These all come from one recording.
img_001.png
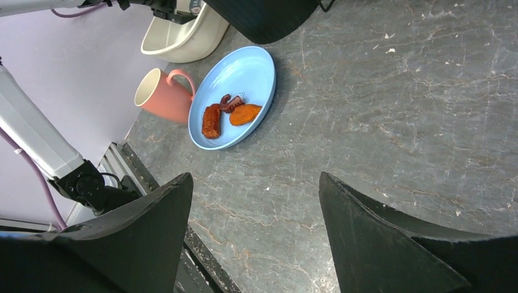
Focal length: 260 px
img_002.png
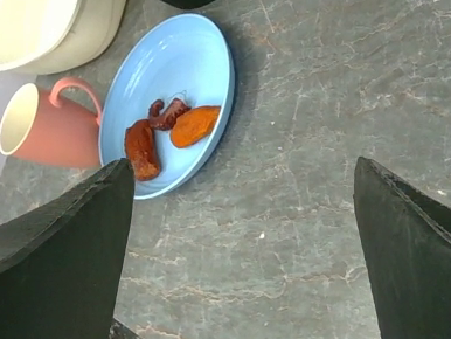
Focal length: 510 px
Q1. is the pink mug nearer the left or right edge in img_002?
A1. left

